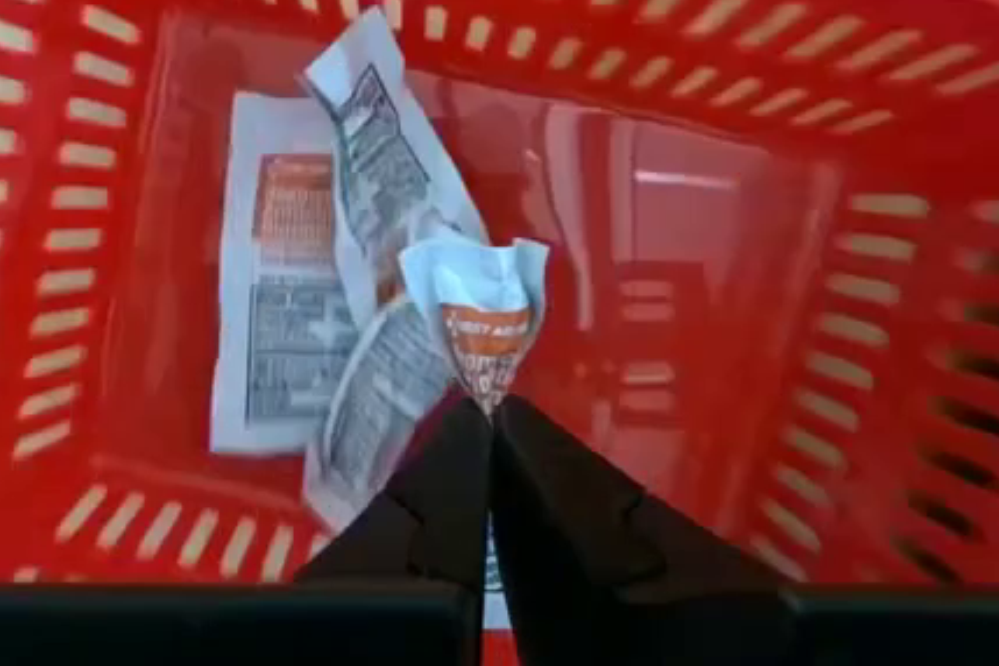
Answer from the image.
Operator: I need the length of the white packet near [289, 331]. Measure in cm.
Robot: Approximately 6.2cm.
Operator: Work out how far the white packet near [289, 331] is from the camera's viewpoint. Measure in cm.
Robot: Estimated at 13.2cm.
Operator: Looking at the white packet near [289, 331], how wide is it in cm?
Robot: I'd say 2.1cm.
